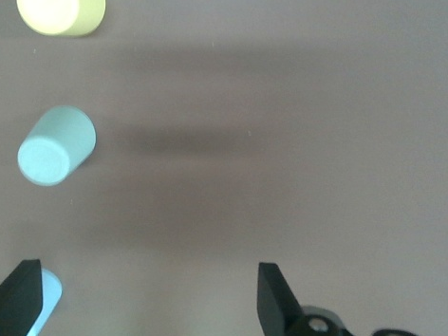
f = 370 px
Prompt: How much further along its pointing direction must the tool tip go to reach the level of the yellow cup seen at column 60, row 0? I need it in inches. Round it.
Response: 7 in

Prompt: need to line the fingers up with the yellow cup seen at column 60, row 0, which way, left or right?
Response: left

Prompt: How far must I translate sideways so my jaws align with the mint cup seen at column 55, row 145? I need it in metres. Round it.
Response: left 0.11 m

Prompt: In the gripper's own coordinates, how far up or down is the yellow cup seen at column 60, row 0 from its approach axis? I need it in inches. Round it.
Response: up 6 in

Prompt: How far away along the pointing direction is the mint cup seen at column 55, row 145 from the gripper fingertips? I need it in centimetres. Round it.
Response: 22 cm

